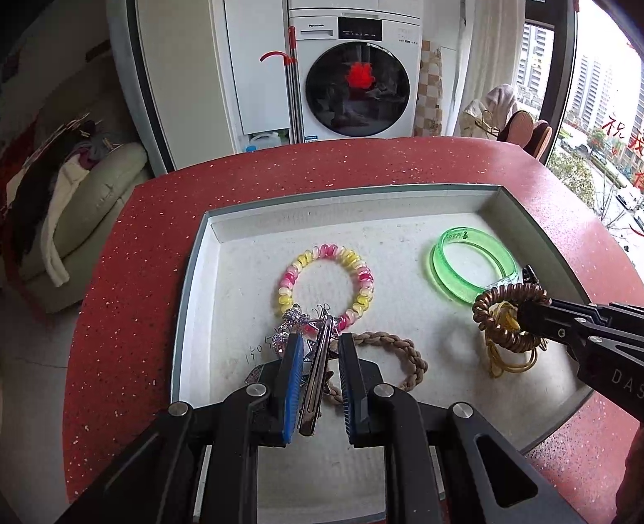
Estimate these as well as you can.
Depth estimate for the washing machine at (x=355, y=73), please. ~92.3cm.
Give me the depth of the thin yellow elastic at (x=509, y=367). ~12.0cm.
Quick one: depth of the shallow grey tray at (x=347, y=194)? ~20.6cm.
Which is farther from the spot the photo was taken from, pixel (x=442, y=277) or pixel (x=250, y=252)? Pixel (x=250, y=252).
Say how far the washing machine at (x=355, y=73) is from the shallow grey tray at (x=347, y=194). ~107.6cm.
Of pixel (x=130, y=203) and pixel (x=526, y=271), which has the smaller depth? Pixel (x=526, y=271).
